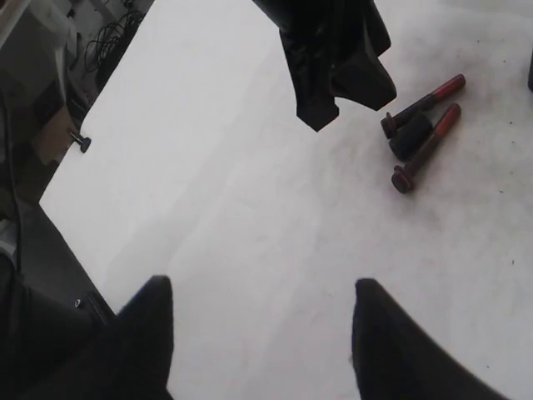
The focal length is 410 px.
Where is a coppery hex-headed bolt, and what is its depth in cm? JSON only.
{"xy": [404, 175], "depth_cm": 30.5}
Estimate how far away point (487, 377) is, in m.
0.240
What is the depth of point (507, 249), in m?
0.263
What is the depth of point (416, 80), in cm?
36.4
